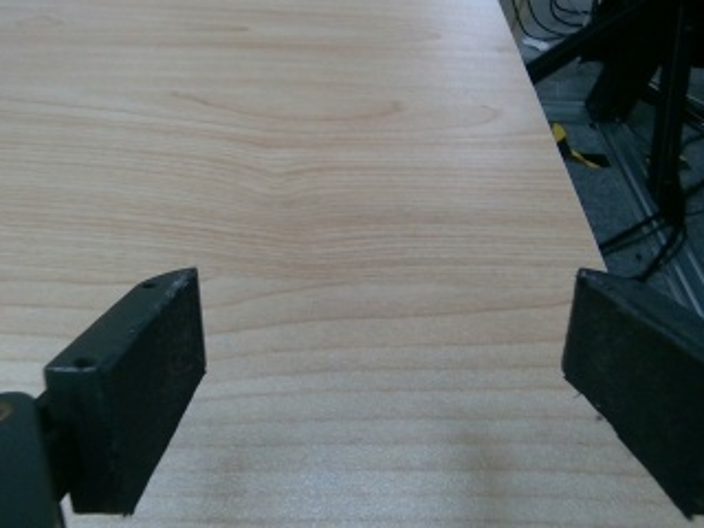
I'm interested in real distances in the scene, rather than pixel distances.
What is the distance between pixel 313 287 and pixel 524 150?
10.6cm

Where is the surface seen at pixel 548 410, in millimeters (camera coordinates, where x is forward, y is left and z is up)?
(127, -52, -39)

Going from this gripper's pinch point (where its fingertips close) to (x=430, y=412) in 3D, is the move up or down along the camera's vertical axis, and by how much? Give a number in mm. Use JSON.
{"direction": "down", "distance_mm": 32}

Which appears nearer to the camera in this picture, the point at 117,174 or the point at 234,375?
the point at 234,375

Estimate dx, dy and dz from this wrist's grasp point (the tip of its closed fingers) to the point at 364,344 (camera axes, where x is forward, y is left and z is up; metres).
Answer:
(0.024, 0.004, -0.016)

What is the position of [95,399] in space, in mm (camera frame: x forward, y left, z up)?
(60, 33, -17)

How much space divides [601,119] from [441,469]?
4.235 feet

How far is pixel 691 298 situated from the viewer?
36.87 inches

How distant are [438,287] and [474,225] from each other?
0.030 m

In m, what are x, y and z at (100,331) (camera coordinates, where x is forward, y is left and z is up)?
(0.069, 0.037, -0.010)

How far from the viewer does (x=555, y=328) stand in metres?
0.143

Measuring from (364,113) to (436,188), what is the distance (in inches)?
1.97

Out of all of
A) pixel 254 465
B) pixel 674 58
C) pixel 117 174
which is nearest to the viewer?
pixel 254 465

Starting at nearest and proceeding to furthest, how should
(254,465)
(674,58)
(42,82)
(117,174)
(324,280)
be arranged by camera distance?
(254,465) → (324,280) → (117,174) → (42,82) → (674,58)

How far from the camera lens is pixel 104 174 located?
17.1 cm

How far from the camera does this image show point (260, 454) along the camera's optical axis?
0.383 ft

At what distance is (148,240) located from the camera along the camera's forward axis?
6.07 inches

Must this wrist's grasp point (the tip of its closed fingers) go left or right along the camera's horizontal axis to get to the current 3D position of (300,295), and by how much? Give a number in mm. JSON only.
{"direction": "left", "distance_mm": 23}

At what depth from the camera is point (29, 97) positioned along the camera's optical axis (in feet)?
0.641

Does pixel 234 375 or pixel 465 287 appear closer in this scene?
pixel 234 375

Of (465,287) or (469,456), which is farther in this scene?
(465,287)

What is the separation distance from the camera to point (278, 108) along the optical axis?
19.9 centimetres

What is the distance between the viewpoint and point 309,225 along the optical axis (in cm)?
16.2

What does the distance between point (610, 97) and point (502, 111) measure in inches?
43.90

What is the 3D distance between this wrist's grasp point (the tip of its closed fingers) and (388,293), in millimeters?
35

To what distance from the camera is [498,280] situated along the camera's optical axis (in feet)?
0.500

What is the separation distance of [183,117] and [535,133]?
0.475ft
